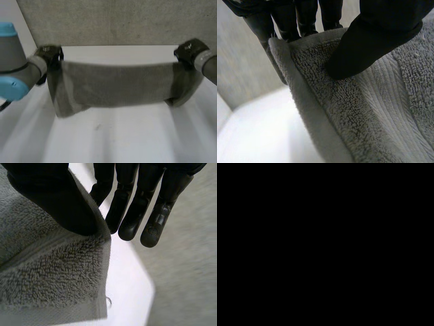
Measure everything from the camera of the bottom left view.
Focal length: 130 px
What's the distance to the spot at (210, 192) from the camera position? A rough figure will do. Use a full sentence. Measured from the camera, the spot at (210, 192) is 0.47 m away.
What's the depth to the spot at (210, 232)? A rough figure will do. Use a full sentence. The spot at (210, 232) sits 0.50 m from the camera.
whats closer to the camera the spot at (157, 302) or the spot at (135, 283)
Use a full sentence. Looking at the spot at (157, 302) and the spot at (135, 283), what sits nearer the lens is the spot at (135, 283).
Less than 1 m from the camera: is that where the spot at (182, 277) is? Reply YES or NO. YES
